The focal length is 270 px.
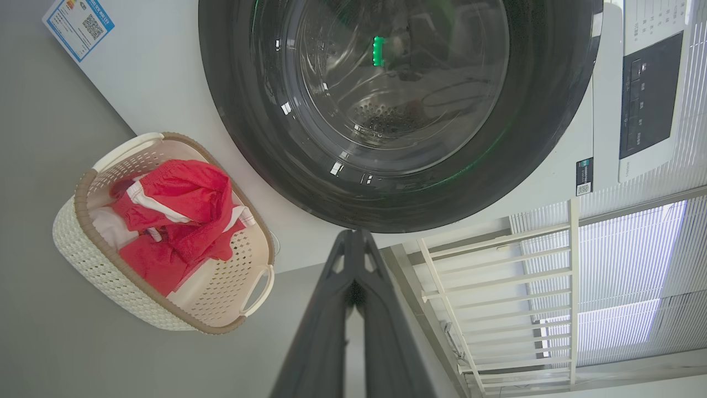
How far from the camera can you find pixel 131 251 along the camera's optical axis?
1.193ft

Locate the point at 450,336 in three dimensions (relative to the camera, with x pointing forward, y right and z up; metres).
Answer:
(1.891, 0.692, -1.022)

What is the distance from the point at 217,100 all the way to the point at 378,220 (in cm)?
30.2

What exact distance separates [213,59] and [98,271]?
302mm

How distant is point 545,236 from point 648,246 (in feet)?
2.282

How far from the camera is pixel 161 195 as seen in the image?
0.353 meters

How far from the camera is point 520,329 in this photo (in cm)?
180.6

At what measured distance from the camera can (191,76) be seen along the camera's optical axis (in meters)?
0.402

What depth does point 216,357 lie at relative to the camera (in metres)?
0.505

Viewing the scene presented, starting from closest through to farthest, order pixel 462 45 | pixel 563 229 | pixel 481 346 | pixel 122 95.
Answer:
pixel 462 45 → pixel 122 95 → pixel 563 229 → pixel 481 346

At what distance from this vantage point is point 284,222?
0.538 meters

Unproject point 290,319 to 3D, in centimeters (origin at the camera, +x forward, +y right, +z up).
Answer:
(72.6, -16.9, -34.4)

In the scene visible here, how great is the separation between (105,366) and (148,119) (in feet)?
1.261

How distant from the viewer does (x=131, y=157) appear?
34.8 cm

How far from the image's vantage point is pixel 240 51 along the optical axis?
13.40 inches

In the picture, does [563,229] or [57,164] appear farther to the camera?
[563,229]
